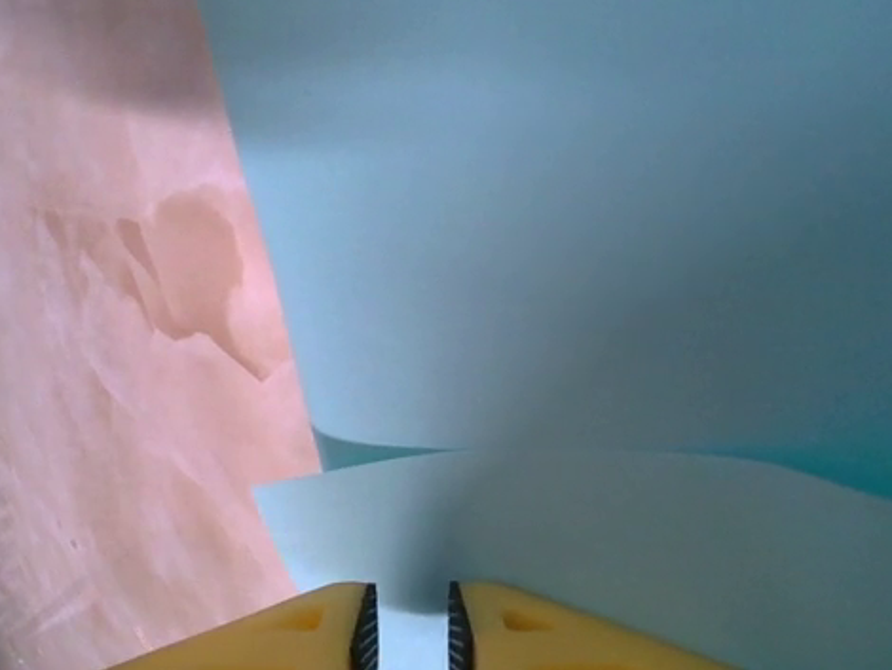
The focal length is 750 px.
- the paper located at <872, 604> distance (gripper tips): 5.3 centimetres
